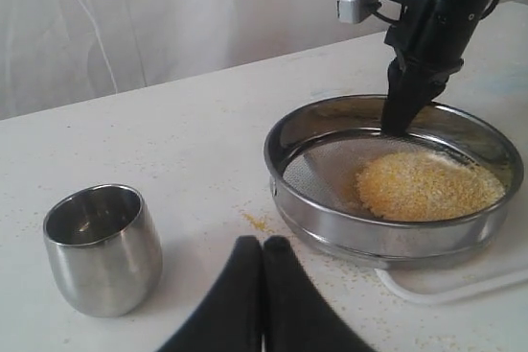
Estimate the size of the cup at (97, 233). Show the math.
Actual size: about 9.4 cm
Opposite edges: (83, 189), (125, 314)
Size in pixels = sqrt((125 - 83)^2 + (314 - 189)^2) = 132 px
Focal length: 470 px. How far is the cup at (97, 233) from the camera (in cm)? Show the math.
Distance = focal length * actual size / size in pixels = 470 * 9.4 / 132 = 33.5 cm
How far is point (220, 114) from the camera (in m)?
0.61
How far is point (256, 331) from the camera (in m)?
0.08
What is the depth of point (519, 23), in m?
0.83
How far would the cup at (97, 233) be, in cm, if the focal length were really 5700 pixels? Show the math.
Distance = focal length * actual size / size in pixels = 5700 * 9.4 / 132 = 405.9 cm
